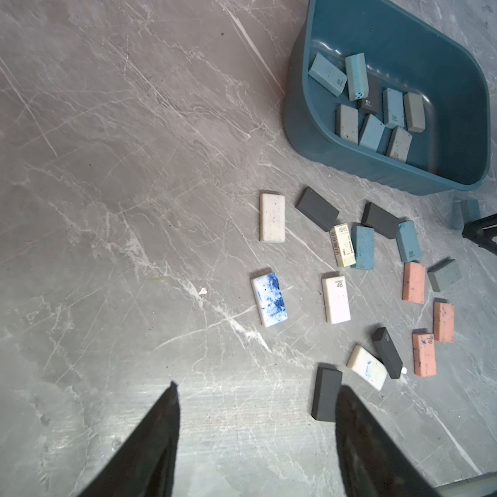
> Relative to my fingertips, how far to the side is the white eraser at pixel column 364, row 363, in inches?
right: 4.3 inches
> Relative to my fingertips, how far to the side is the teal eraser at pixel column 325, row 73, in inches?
right: 2.9 inches
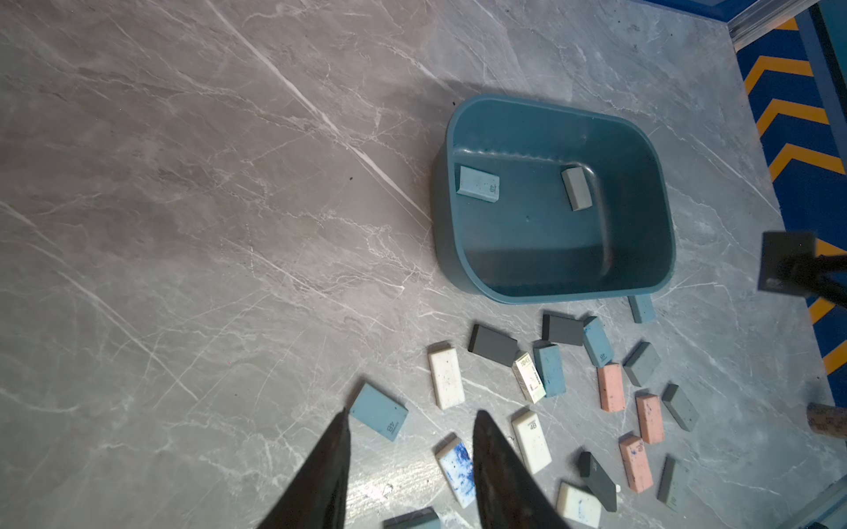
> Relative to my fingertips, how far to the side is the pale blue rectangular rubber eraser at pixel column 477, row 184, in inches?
right: 2.5 inches
